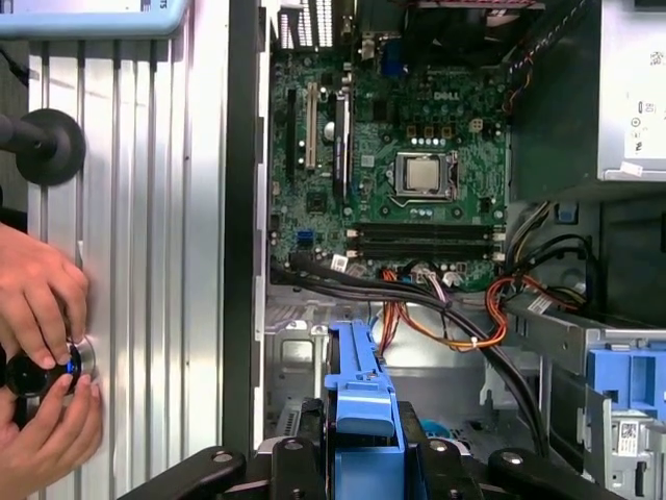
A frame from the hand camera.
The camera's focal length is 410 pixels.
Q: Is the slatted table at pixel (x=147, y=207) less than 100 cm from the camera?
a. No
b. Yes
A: b.
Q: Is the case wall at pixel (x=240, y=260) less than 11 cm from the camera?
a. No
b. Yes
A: a.
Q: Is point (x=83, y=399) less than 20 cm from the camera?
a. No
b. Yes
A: a.
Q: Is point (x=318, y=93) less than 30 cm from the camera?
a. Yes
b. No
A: b.
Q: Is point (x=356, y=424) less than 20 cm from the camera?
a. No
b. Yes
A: b.
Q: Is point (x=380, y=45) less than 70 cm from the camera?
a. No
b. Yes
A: b.
